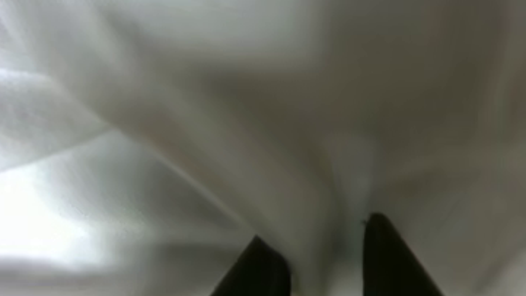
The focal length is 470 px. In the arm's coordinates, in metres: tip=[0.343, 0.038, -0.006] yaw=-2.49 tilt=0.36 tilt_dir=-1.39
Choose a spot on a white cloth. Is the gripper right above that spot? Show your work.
White cloth: pixel (238, 28)
Where the gripper would land: (319, 236)
Error right in the image ≈ -0.017 m
Error up in the image ≈ 0.044 m
Image right, in the arm's axes = (cos(yaw), sin(yaw)) = (cos(-2.49), sin(-2.49)) = (-0.795, -0.606)
Image up, in the arm's axes = (-sin(yaw), cos(yaw)) = (0.606, -0.795)
Move = error right × image right + error up × image up = -0.017 × (-0.795, -0.606) + 0.044 × (0.606, -0.795) = (0.040, -0.025) m
Goal = tip + move = (0.343, 0.038) + (0.040, -0.025) = (0.383, 0.013) m
Distance to move = √(0.040² + (-0.025)²) = 0.047 m
Lined up (within 0.02 m)? 0.047 ≥ 0.02, so no
